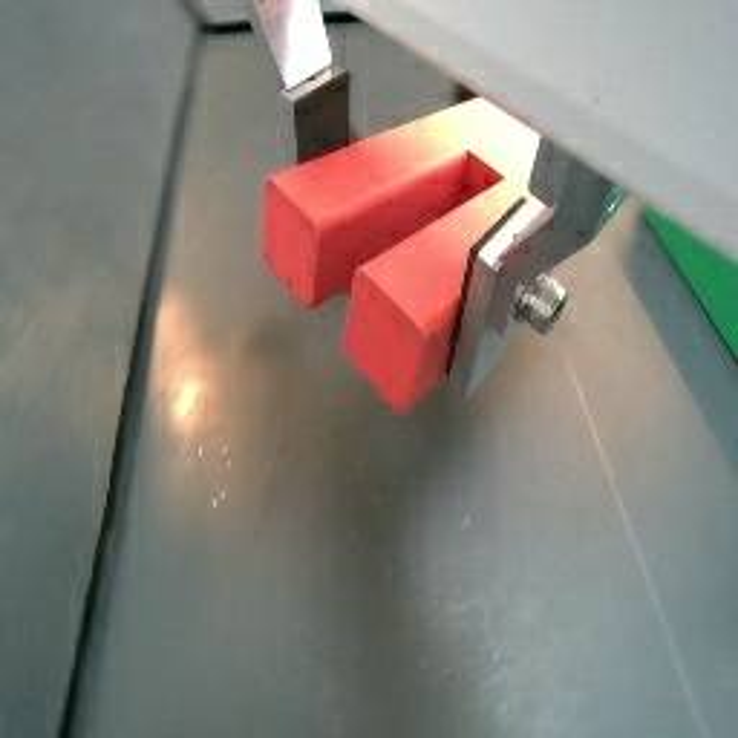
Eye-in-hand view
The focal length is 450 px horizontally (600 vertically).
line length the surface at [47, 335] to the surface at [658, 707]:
12.0 inches
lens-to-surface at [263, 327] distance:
10.9 inches
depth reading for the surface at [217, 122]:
15.0 inches
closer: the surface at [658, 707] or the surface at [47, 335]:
The surface at [658, 707]
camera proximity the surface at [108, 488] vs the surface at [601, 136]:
The surface at [601, 136]
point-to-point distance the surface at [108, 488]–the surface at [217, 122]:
10.2 inches
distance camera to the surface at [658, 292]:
11.1 inches
